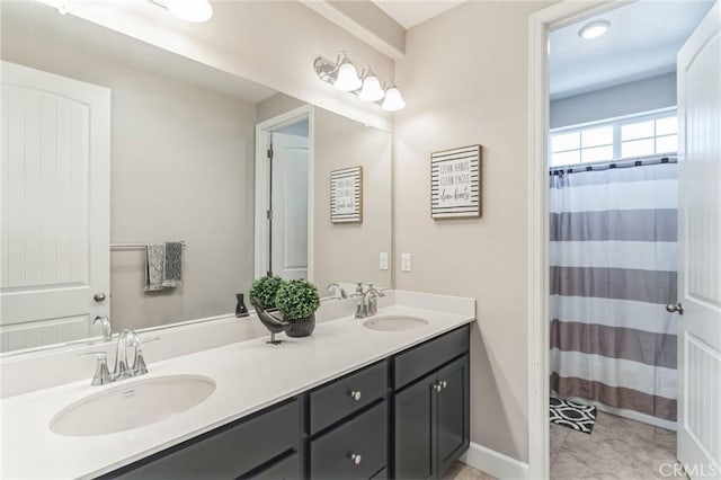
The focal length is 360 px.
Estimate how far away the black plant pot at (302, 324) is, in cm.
156.7
